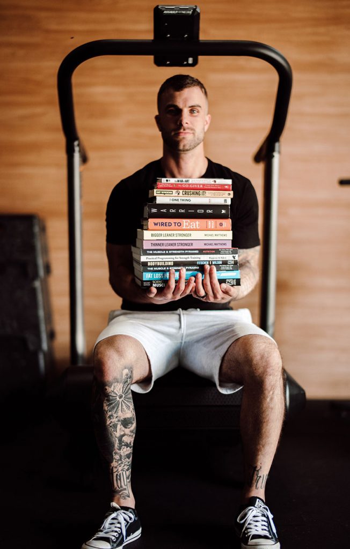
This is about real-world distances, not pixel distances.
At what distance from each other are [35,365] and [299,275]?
1.51m

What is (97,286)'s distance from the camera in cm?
229

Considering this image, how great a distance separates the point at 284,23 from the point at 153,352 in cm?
180

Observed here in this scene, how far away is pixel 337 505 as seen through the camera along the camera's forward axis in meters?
1.51

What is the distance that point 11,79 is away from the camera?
2268 millimetres

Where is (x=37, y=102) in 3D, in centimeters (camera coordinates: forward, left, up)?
(231, 73, 91)

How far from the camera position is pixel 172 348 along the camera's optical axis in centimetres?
154

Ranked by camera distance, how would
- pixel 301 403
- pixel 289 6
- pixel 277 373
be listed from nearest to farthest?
pixel 277 373, pixel 301 403, pixel 289 6

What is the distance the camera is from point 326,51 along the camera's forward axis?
2.26m

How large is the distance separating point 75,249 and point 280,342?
1.29 meters

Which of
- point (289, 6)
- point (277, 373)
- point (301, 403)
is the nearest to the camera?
point (277, 373)

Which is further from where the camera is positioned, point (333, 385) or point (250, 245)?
point (333, 385)

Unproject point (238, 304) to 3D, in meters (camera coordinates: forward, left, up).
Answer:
(2.33, -0.34, -0.16)

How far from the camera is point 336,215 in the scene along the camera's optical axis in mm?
2395

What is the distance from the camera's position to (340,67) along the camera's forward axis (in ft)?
7.51

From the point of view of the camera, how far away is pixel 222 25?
215 cm

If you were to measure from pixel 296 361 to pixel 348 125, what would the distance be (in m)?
1.32

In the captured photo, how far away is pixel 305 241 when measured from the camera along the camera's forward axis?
2.42 meters

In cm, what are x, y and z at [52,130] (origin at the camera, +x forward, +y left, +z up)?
(235, 66, 78)

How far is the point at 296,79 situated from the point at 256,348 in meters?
1.64

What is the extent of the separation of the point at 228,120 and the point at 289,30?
0.53m

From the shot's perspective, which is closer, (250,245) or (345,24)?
(250,245)

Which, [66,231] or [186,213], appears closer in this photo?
[186,213]
